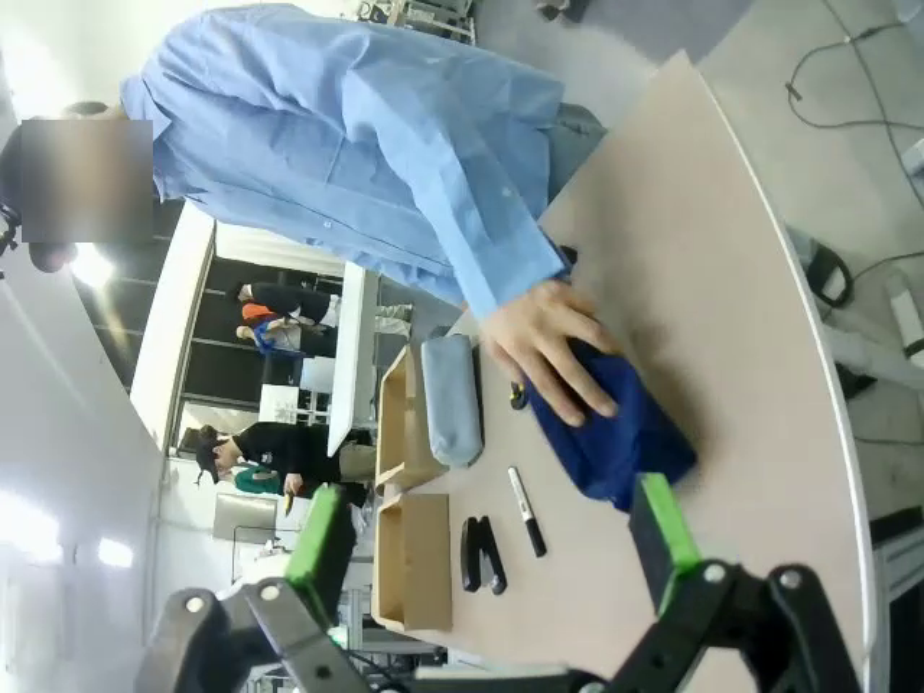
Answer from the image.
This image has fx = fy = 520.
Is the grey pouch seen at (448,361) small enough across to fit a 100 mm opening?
yes

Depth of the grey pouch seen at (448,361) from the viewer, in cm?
84.0 cm

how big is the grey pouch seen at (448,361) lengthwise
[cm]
21.7 cm

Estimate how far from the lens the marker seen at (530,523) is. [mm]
611 mm

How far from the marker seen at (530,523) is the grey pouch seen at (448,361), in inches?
12.6 in

